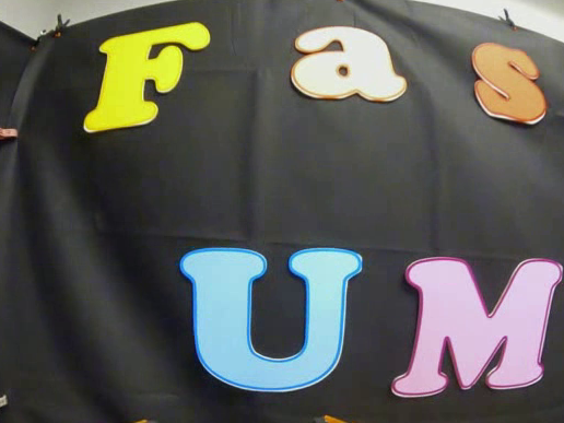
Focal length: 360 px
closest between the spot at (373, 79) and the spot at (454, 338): The spot at (454, 338).
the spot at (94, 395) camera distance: 56.4 centimetres.
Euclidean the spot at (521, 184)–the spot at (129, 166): 80.3 centimetres.
